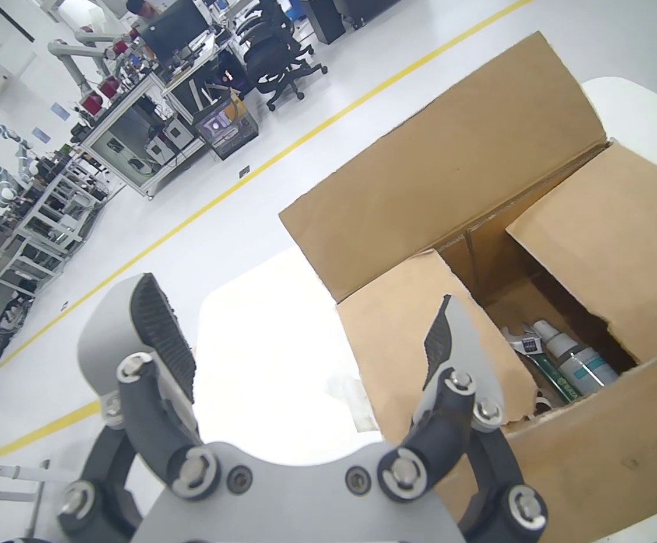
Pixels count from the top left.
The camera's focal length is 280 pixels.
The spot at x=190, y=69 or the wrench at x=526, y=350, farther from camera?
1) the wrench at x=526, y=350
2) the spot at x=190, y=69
2)
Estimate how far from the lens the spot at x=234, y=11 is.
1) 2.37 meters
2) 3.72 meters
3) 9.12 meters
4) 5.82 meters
2)
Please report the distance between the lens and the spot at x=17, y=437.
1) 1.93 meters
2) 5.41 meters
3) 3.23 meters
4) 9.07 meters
1)
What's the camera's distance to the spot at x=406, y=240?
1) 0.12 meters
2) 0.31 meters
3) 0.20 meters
2)
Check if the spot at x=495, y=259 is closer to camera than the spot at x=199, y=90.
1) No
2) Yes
2)
